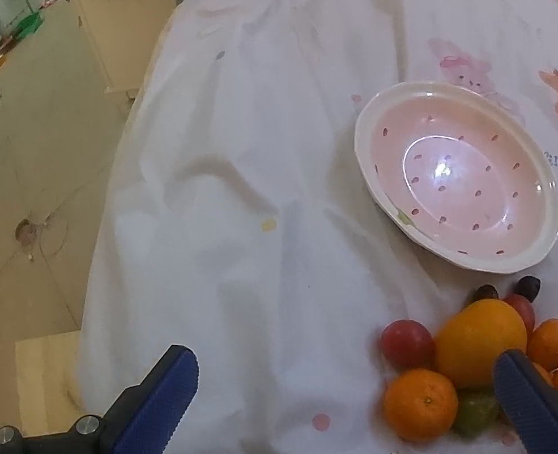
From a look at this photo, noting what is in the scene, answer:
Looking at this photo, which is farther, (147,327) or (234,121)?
(234,121)

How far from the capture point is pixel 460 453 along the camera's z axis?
158 mm

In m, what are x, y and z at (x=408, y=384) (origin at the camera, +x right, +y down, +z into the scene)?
(0.071, 0.089, 0.173)

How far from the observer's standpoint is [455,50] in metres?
0.367

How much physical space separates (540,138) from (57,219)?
1.099 metres

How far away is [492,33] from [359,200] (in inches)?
15.53

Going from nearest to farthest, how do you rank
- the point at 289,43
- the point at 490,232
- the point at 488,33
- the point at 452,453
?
the point at 452,453 → the point at 490,232 → the point at 289,43 → the point at 488,33

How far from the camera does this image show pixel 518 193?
269 mm

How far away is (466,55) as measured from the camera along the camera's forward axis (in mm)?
364

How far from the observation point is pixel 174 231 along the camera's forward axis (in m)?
0.235

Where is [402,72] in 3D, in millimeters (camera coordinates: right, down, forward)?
(123, -166, 327)

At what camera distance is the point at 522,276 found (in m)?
0.227

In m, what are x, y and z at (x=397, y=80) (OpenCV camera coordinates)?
(0.116, -0.154, 0.325)

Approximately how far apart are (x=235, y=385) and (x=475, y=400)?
0.144 metres

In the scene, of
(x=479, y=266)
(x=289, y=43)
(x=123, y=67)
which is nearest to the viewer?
(x=479, y=266)

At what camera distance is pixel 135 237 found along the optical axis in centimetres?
24.2

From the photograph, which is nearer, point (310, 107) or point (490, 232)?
point (490, 232)

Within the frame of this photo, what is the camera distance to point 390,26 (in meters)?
0.371

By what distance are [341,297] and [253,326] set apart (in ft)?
0.197

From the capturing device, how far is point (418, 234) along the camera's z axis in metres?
0.224

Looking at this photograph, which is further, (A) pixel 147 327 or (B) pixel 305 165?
(B) pixel 305 165

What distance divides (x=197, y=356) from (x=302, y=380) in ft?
0.208

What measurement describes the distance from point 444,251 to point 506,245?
0.240ft
